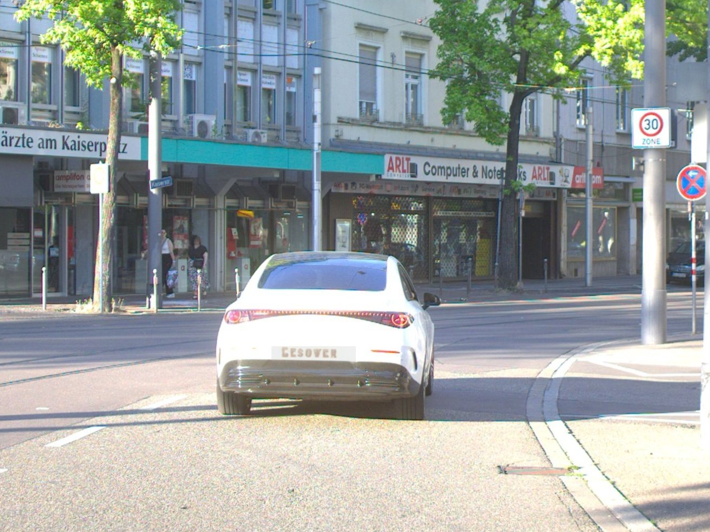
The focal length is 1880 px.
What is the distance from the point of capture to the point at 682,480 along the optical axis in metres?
12.8

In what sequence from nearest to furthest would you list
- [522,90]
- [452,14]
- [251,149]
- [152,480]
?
[152,480] < [251,149] < [522,90] < [452,14]

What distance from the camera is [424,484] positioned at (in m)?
12.3

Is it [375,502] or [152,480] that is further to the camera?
[152,480]

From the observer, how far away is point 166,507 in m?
11.1

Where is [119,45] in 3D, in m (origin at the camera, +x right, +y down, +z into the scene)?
(-5.18, -4.81, 41.39)

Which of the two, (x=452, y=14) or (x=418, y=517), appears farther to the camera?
(x=452, y=14)

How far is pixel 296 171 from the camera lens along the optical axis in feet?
164

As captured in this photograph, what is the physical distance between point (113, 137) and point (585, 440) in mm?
29164

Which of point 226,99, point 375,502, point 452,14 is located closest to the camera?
point 375,502

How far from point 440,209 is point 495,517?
49102 mm

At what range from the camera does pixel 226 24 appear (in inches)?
2011

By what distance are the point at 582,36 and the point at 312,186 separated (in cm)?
1006

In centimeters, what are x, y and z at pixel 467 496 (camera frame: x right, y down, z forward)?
(70, 143, 1176)

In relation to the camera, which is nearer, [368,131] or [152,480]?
[152,480]

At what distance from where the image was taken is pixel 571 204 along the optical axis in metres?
67.0

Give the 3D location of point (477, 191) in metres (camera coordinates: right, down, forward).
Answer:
(4.00, -2.42, 61.45)

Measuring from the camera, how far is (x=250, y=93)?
52267mm

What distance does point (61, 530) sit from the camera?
1000 centimetres

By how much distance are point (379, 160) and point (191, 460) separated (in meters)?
39.6

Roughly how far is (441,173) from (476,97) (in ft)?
10.1

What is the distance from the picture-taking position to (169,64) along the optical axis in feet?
139

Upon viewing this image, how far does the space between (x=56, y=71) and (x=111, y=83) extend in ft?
18.8
